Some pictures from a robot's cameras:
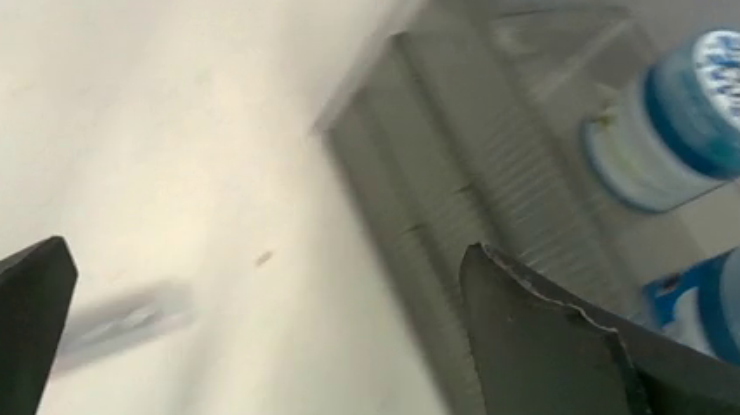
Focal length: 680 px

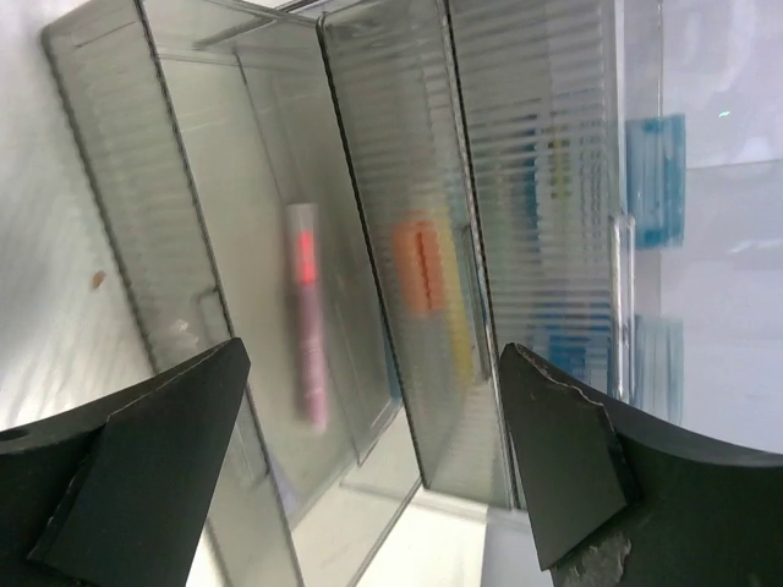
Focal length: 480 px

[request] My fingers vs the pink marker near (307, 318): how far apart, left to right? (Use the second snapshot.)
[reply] 4.0 centimetres left
